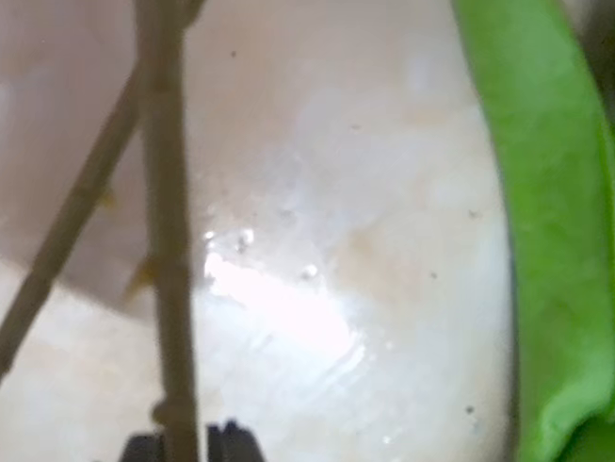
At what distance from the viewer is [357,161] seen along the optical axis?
4.30 inches

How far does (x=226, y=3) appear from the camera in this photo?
8.9 centimetres

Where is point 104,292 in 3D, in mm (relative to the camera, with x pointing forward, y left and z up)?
(110, 36, -10)

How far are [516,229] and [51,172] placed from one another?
3.01 inches

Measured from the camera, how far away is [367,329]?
13.0 cm

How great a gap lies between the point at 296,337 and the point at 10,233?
0.06m

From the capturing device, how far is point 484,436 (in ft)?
0.51

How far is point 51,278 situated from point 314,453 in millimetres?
68

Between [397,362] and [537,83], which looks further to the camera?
[397,362]

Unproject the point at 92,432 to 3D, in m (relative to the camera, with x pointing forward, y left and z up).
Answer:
(0.126, 0.042, -0.036)

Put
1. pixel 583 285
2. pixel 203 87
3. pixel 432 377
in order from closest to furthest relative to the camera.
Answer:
pixel 203 87
pixel 583 285
pixel 432 377

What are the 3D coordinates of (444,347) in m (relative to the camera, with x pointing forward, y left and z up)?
(0.138, -0.025, -0.020)

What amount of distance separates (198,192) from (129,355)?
3.4 centimetres

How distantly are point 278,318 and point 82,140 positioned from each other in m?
0.05

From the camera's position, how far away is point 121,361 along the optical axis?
11.8 centimetres

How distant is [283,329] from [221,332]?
1.1 centimetres

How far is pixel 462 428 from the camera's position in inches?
5.98

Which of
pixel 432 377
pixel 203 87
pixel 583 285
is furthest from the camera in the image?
pixel 432 377

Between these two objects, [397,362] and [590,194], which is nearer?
[590,194]

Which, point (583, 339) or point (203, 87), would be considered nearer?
point (203, 87)

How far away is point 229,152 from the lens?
0.334ft

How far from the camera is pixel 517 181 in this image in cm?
11.0

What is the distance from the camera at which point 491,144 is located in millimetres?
114
